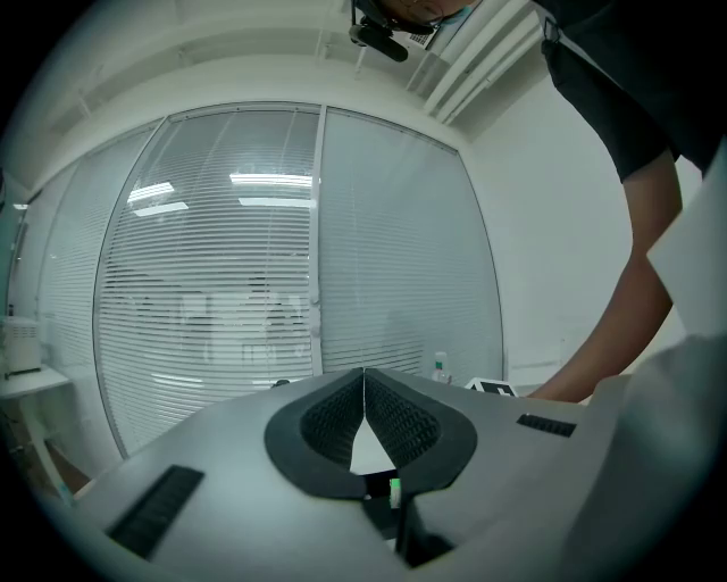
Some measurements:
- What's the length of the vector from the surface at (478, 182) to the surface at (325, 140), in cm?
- About 116.1 centimeters, straight-line.
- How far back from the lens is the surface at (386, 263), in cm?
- Depth: 68.2 centimeters.
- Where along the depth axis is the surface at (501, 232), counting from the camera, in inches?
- 37.0 inches.
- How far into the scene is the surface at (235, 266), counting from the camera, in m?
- Its depth is about 0.498 meters.
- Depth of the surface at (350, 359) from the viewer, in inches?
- Estimated at 22.6 inches.
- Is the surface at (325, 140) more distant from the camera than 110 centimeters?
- no
